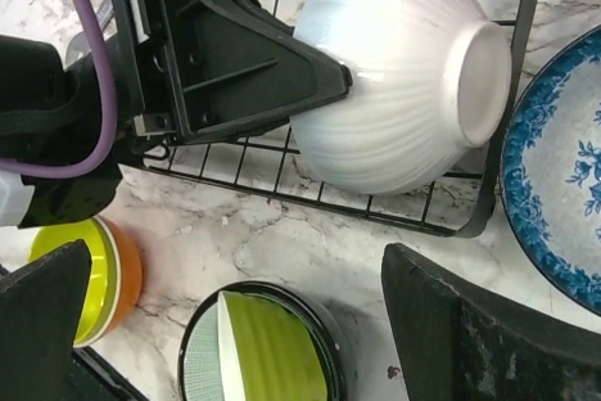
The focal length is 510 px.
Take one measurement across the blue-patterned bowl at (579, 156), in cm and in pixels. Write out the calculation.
Physical size ≈ 10.4 cm
Edges: (579, 39), (579, 302)
Apparent size = 302 - 39 = 263 px
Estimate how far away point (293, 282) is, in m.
0.38
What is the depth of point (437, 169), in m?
0.23
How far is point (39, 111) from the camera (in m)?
0.28
